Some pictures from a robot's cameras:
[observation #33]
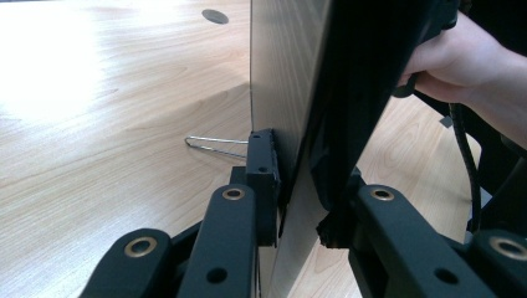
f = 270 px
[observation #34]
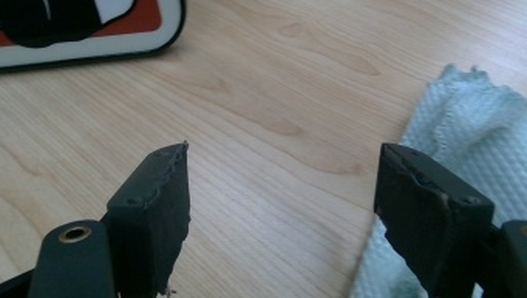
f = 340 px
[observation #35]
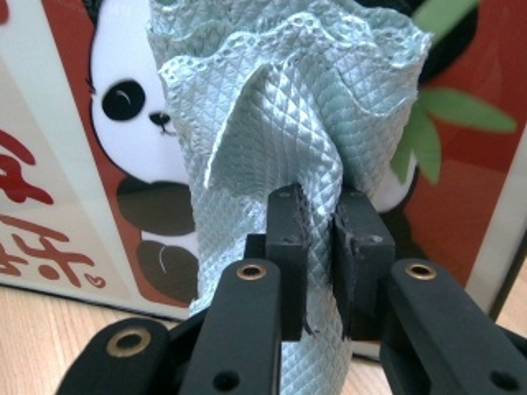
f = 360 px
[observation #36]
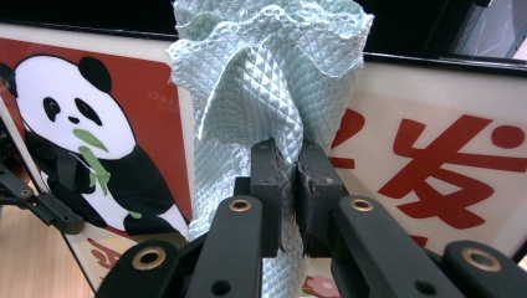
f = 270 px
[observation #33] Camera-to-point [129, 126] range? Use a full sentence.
Point [129, 126] sits 276 mm from the camera.
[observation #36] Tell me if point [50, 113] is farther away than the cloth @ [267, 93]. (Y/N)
Y
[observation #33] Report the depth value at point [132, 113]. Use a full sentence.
Looking through the camera, point [132, 113] is about 287 mm away.
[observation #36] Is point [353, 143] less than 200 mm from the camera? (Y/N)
Y
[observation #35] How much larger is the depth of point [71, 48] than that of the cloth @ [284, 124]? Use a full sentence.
The additional distance from the camera to point [71, 48], beyond the cloth @ [284, 124], is 23 mm.
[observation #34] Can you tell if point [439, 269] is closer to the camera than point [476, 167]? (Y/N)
Y
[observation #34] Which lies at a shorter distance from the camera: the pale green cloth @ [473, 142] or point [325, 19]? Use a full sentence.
Between the pale green cloth @ [473, 142] and point [325, 19], the one that comes first in depth is the pale green cloth @ [473, 142].
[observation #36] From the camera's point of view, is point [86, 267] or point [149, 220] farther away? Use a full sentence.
Seen from the camera, of point [149, 220] and point [86, 267] the further one is point [86, 267].
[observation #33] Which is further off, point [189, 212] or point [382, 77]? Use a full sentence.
For point [189, 212] versus point [382, 77], the deeper object is point [189, 212].
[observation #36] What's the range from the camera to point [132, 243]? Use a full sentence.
In camera coordinates, point [132, 243] has a depth of 210 mm.
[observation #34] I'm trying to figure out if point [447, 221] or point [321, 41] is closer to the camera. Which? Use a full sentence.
Checking point [447, 221] against point [321, 41], the one with less depth is point [447, 221].
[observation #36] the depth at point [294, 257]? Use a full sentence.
The distance between the camera and point [294, 257] comes out to 94 mm.
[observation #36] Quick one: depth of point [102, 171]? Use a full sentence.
The distance between the lens and point [102, 171] is 174 mm.
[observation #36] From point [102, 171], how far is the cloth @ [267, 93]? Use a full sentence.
The vector from point [102, 171] to the cloth @ [267, 93] has a length of 142 mm.
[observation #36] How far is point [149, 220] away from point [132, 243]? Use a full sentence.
Taking depth into account, point [149, 220] and point [132, 243] are 44 mm apart.
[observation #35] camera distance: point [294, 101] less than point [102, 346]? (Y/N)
N
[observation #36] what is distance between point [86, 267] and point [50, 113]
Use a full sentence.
In the real scene, point [86, 267] and point [50, 113] are separated by 178 mm, point to point.
